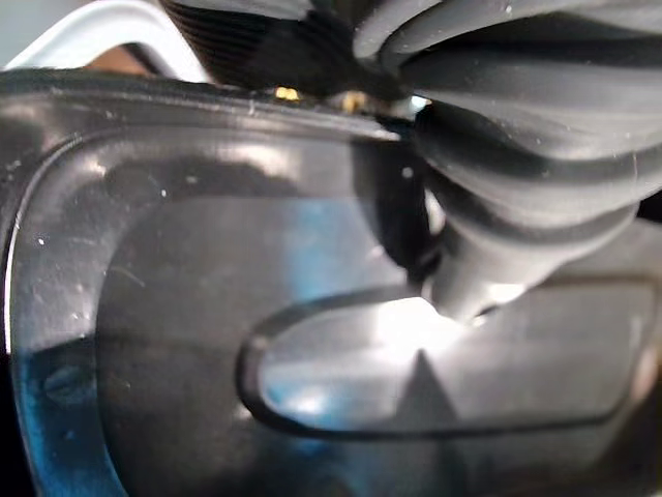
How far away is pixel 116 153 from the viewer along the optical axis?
7.0 centimetres

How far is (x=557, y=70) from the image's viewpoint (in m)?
0.04

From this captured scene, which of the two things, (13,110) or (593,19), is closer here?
(593,19)

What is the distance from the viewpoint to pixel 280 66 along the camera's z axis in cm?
7.5

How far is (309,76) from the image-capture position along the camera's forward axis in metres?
0.07

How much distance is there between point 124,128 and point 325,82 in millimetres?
45

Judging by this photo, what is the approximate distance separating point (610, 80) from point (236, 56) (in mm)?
81

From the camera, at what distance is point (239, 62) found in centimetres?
8.2

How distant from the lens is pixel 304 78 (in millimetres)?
74

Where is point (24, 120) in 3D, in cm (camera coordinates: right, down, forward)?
(-5.6, -2.4, 5.5)

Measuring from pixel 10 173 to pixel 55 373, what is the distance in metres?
0.05

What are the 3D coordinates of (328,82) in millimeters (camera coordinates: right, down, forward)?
(-3, -41, 73)

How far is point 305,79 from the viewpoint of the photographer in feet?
0.24

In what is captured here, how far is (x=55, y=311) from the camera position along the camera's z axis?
0.249ft

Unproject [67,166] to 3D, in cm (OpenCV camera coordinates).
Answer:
(-5.8, -1.9, 6.6)

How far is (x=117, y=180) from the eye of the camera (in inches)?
2.87
